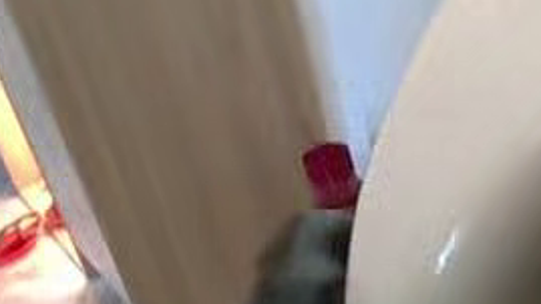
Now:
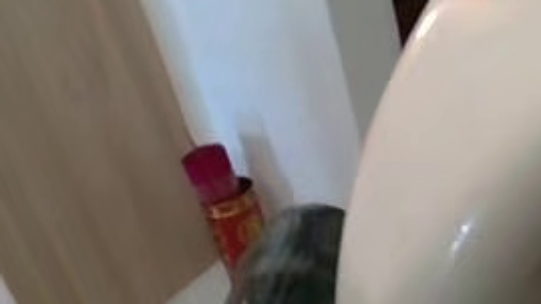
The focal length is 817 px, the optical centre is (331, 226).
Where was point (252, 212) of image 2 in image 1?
hidden
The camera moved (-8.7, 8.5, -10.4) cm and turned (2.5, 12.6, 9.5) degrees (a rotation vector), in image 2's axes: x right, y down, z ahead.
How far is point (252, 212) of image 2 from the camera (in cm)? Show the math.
Same point in image 1: hidden, so can't triangulate
Estimated depth ≈ 134.1 cm
